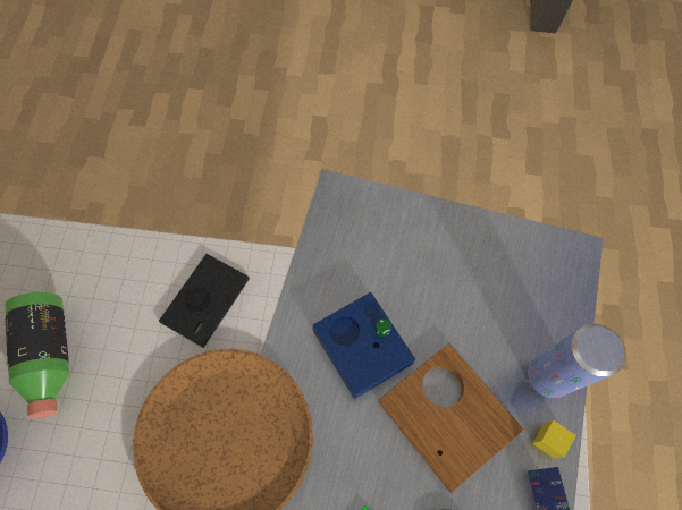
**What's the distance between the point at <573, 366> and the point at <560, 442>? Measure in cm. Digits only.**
11

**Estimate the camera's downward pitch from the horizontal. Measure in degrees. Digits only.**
66

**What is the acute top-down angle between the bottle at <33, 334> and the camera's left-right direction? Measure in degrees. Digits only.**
74

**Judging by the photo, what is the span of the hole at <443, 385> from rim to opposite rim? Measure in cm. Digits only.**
5

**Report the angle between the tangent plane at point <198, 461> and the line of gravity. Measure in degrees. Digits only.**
90

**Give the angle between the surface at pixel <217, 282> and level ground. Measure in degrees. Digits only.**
0

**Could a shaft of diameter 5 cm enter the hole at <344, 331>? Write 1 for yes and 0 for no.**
0

